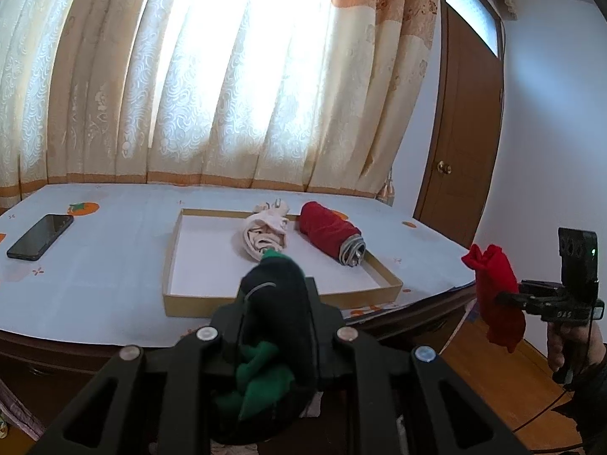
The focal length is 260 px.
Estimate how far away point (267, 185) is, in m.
0.790
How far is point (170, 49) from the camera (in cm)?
51.4
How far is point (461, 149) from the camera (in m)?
1.104
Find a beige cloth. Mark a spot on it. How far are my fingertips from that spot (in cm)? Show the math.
Where the fingertips would meet: at (277, 286), depth ≈ 13.1 cm
Beige cloth: at (263, 231), depth ≈ 36.5 cm
Forward = object depth - fingertip depth = 36.5 - 13.1 = 23.4 cm
Right of the fingertips ≈ -2.0 cm
Down from the fingertips ≈ -1.8 cm
Straight-line distance = √(forward² + right² + down²) = √(23.4² + (-2.0)² + (-1.8)²) = 23.6 cm
